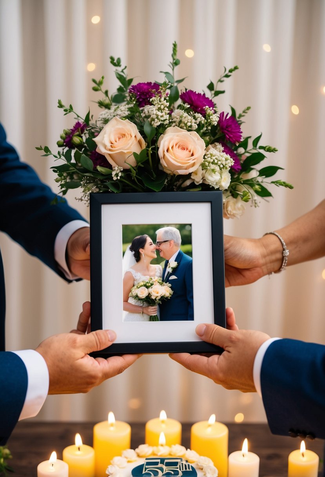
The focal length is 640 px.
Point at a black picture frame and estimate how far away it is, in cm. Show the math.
Position in the image: (113, 276)
Endpoints: (156, 352), (158, 192)
Span in pixels = sqrt((158 - 156)^2 + (352 - 192)^2) = 160 px
True span: about 23.1 cm
Distance from the camera = focal length * true span / span in pixels = 640 * 23.1 / 160 = 92.4 cm
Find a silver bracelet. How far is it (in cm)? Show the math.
Position in the image: (283, 253)
Endpoints: (276, 232), (285, 269)
Span in pixels = sqrt((285 - 276)^2 + (269 - 232)^2) = 38 px
True span: about 6.9 cm
Distance from the camera = focal length * true span / span in pixels = 640 * 6.9 / 38 = 116.2 cm
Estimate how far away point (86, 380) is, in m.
0.91
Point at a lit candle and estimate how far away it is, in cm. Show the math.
Position in the image: (163, 427)
Endpoints: (145, 430), (181, 430)
Span in pixels = 181 - 145 = 36 px
True span: about 5.9 cm
Distance from the camera = focal length * true span / span in pixels = 640 * 5.9 / 36 = 104.9 cm
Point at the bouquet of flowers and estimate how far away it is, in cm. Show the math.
Position in the image: (164, 143)
Endpoints: (38, 147), (282, 168)
Span in pixels = sqrt((282 - 38)^2 + (168 - 147)^2) = 245 px
True span: about 35.9 cm
Distance from the camera = focal length * true span / span in pixels = 640 * 35.9 / 245 = 93.8 cm
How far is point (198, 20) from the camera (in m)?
1.49
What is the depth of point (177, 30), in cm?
149.4
